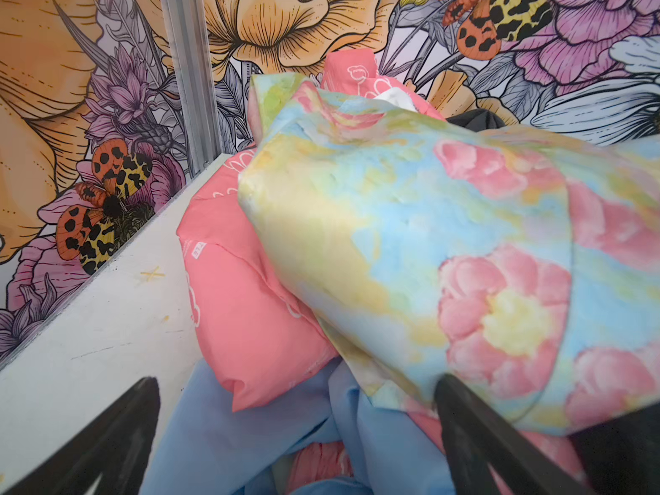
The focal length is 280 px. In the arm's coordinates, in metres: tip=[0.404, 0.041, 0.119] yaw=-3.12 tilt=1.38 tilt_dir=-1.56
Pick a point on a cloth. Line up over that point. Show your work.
Cloth: at (265, 346)
Where the gripper would land: (291, 482)
Gap right in the image ≈ -0.014 m
Gap up in the image ≈ 0.040 m
Image right, in the arm's axes = (cos(yaw), sin(yaw)) = (cos(-3.12), sin(-3.12)) = (-1.000, -0.022)
Image up, in the arm's axes = (-sin(yaw), cos(yaw)) = (0.022, -1.000)
Move = gap right * image right + gap up * image up = -0.014 * (-1.000, -0.022) + 0.040 * (0.022, -1.000) = (0.015, -0.040) m
Goal = tip + move = (0.404, 0.041) + (0.015, -0.040) = (0.419, 0.001) m
Distance to move = sqrt(0.015^2 + (-0.040)^2) = 0.043 m
Lined up before the move (within 0.02 m)? 0.043 >= 0.02, so no
